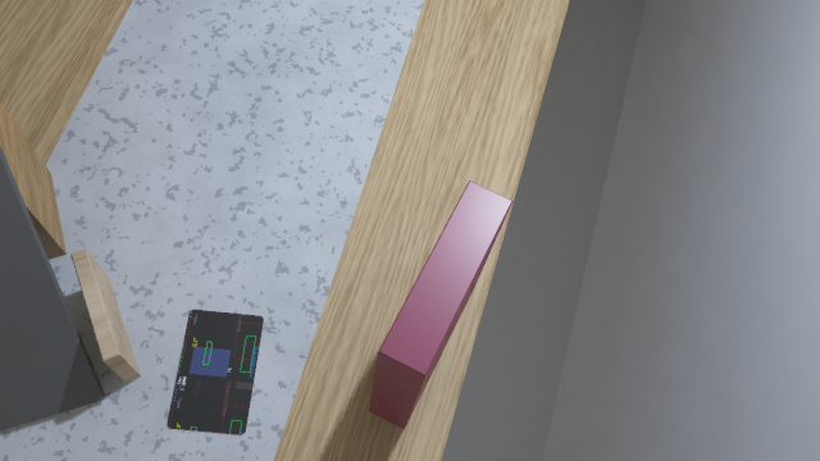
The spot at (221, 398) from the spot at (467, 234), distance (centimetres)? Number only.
23
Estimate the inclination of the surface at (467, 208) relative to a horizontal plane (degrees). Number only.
0
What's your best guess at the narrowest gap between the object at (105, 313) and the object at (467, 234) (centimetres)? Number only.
16
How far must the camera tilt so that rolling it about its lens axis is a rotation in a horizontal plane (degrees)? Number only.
24
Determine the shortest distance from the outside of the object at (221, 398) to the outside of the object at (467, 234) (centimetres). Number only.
8
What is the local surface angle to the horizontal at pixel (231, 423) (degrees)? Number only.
0
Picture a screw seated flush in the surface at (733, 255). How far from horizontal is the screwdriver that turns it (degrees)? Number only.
0
